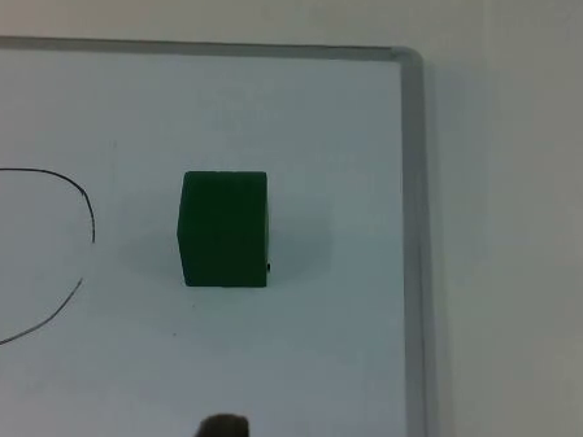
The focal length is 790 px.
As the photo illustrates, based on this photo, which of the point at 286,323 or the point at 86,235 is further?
the point at 86,235

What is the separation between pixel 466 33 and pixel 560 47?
0.07 metres

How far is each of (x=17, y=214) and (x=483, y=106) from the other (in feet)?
1.09

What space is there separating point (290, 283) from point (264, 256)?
32mm

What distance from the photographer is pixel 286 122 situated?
57.0cm

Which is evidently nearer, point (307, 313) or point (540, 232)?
point (307, 313)

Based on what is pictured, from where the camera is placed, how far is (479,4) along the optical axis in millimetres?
672

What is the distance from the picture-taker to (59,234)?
50.2cm

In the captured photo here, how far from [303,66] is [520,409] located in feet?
1.03

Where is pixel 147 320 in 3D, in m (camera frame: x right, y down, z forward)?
(-0.083, 0.059, 0.455)

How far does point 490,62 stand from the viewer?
0.62 meters

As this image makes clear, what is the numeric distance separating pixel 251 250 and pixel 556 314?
0.18 meters

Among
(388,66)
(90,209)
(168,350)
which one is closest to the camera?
(168,350)

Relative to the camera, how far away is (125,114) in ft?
1.90

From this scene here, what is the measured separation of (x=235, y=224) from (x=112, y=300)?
0.09m

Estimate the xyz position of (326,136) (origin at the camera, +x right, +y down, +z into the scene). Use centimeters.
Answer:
(2.5, -5.8, 56.0)

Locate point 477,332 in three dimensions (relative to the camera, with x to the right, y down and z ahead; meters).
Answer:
(0.106, 0.065, 0.450)

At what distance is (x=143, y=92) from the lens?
595 millimetres

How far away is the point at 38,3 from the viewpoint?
2.250 feet

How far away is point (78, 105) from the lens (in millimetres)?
586

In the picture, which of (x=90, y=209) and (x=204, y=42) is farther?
(x=204, y=42)

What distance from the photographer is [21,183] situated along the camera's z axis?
534mm

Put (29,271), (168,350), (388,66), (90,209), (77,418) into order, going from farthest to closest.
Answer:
(388,66)
(90,209)
(29,271)
(168,350)
(77,418)
